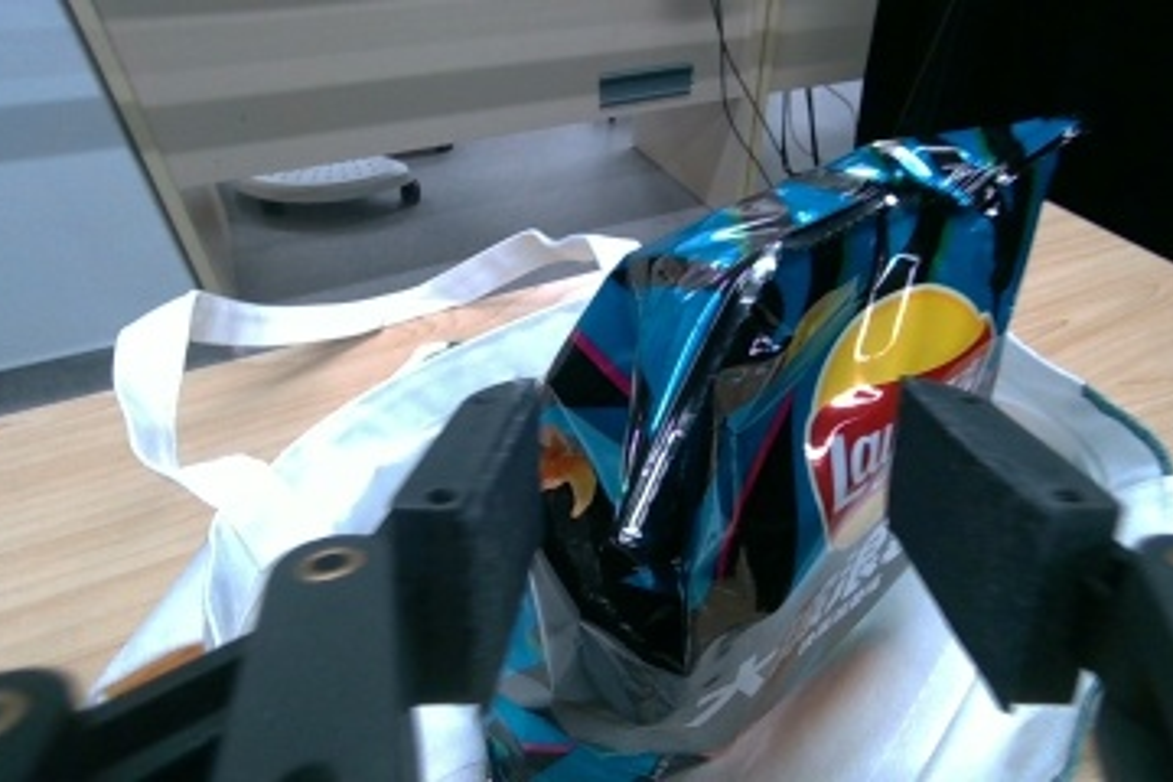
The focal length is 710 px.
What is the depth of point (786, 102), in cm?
164.1
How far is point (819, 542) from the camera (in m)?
0.133
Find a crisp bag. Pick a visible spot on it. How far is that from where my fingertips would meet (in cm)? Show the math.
Where the fingertips would meet: at (707, 431), depth ~ 11.2 cm
Crisp bag: at (832, 288), depth ~ 11.1 cm
Forward = object depth - fingertip depth = 11.1 - 11.2 = -0.1 cm
Right of the fingertips ~ 2.0 cm
Down from the fingertips ~ -2.3 cm
Total distance = sqrt(forward**2 + right**2 + down**2) = sqrt((-0.1)**2 + 2.0**2 + (-2.3)**2) = 3.0 cm
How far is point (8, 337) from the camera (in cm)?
114.8
